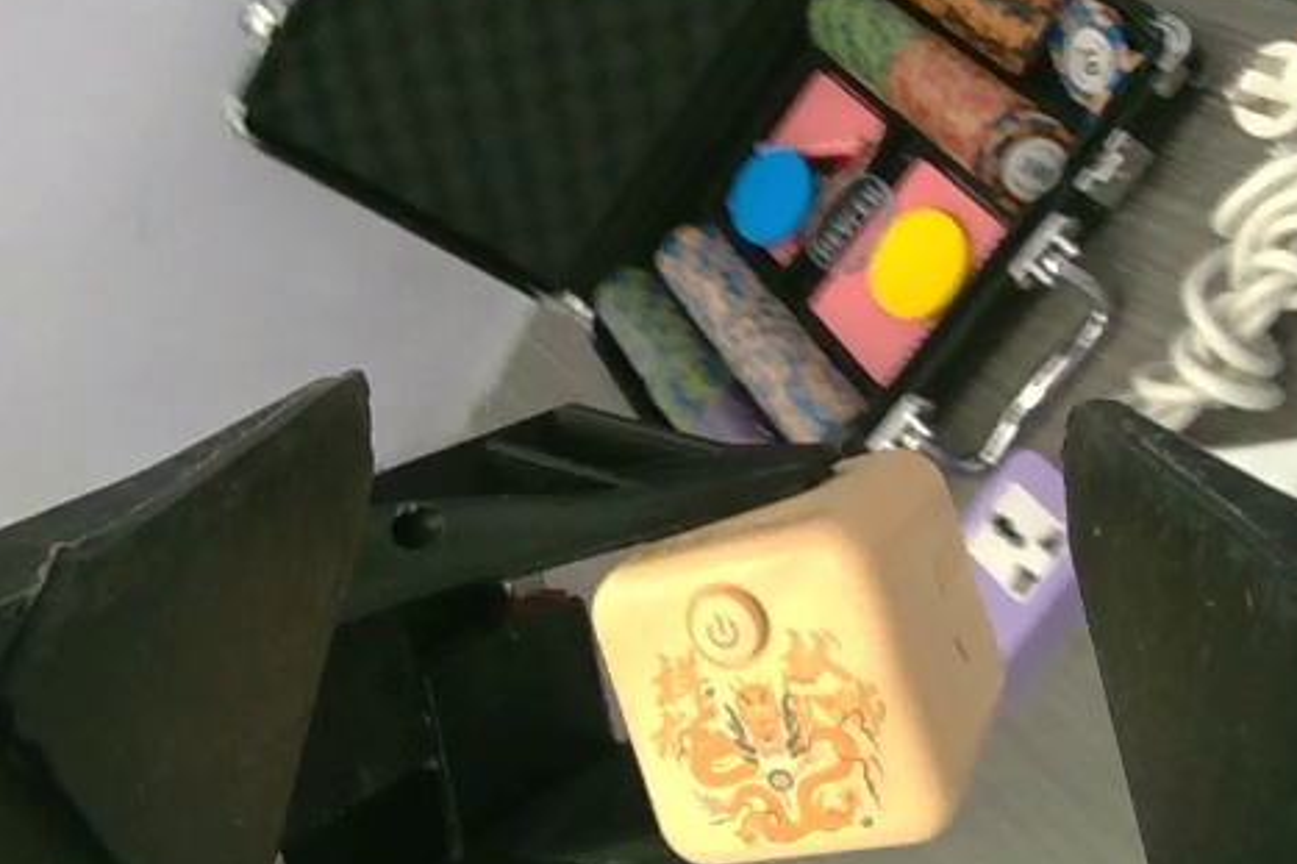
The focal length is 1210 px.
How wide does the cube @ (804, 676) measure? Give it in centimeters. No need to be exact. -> 7 cm, roughly.
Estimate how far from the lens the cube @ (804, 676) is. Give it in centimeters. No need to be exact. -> 20 cm from the camera.
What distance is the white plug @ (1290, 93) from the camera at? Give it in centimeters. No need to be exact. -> That's 42 cm.
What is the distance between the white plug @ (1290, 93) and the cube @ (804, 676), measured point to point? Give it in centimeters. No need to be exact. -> 31 cm
